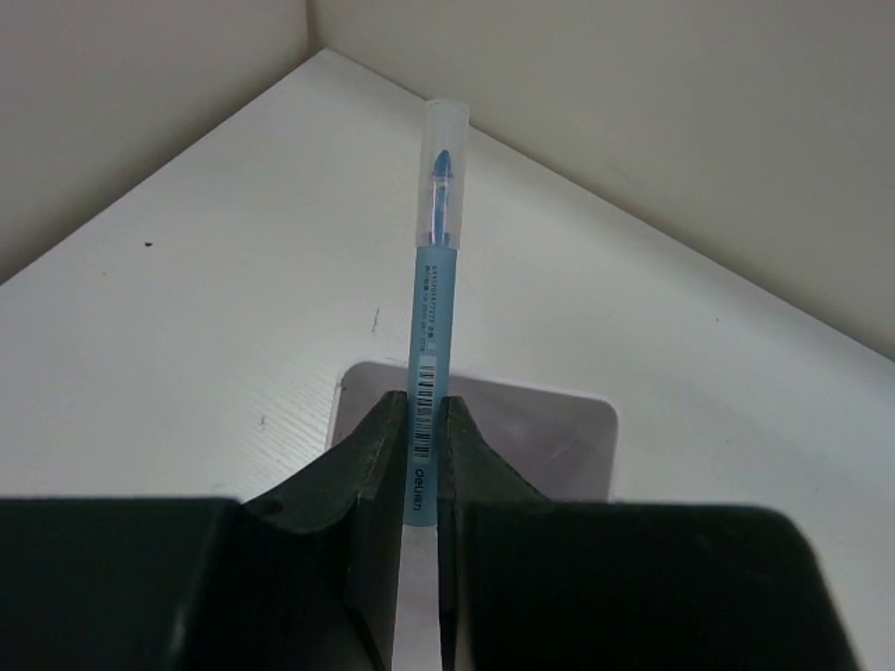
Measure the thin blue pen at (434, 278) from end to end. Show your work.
Actual size ~ 11.1 cm
Endpoints: (417, 525), (447, 101)
Size in the image = sqrt((447 - 417)**2 + (525 - 101)**2) = 425 px
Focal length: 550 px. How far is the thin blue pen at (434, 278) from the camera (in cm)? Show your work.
Depth = focal length * actual size / size in the image = 550 * 11.1 / 425 = 14.4 cm
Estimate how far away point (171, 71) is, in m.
0.364
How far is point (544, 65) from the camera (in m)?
0.360
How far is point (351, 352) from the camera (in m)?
0.327
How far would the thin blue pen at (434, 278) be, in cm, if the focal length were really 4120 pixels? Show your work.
Depth = focal length * actual size / size in the image = 4120 * 11.1 / 425 = 107.6 cm
